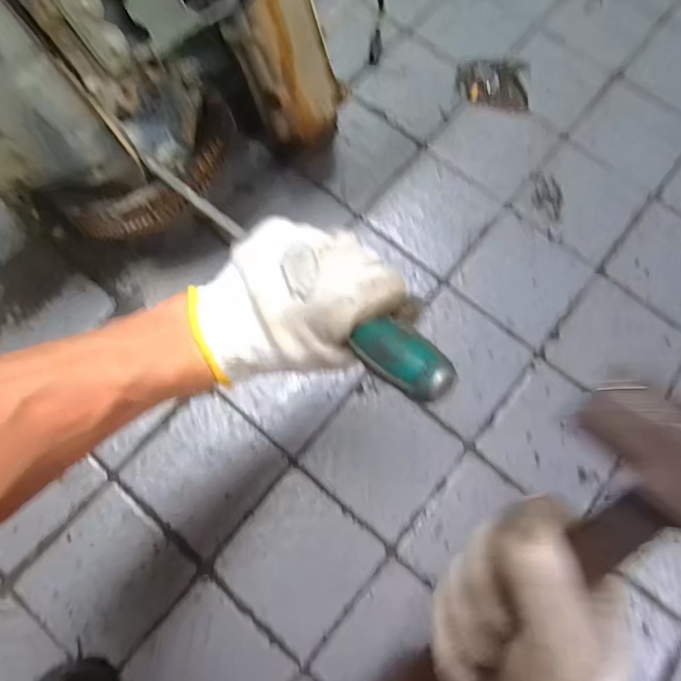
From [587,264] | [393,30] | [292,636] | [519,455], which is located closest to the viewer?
[292,636]

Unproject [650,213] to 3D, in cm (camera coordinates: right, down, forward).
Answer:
(42.5, -17.4, 62.1)

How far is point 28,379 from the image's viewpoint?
0.229 meters

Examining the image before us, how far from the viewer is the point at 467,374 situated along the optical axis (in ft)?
1.895

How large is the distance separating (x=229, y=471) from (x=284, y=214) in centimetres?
34.1

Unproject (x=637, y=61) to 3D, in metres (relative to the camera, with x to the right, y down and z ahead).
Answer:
(0.443, -0.415, 0.674)

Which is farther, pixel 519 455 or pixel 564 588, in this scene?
pixel 519 455

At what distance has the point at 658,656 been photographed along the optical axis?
19.08 inches

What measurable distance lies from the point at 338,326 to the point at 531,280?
0.428 m

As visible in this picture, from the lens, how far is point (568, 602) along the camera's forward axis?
0.693ft

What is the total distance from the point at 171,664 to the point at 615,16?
3.432ft

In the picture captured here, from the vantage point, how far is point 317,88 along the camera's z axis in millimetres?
544

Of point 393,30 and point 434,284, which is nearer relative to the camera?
point 434,284

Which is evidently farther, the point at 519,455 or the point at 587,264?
the point at 587,264

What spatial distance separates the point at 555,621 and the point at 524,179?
0.574 m

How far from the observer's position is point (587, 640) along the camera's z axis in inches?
8.20

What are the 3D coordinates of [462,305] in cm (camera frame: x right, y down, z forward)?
(16.1, -4.6, 60.0)

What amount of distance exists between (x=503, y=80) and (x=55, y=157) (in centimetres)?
61.0

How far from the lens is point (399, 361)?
250mm

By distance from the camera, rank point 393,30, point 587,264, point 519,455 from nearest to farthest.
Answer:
point 519,455, point 587,264, point 393,30

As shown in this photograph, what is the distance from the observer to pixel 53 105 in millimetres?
397

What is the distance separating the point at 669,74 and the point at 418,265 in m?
0.487

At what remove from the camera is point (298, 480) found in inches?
21.19
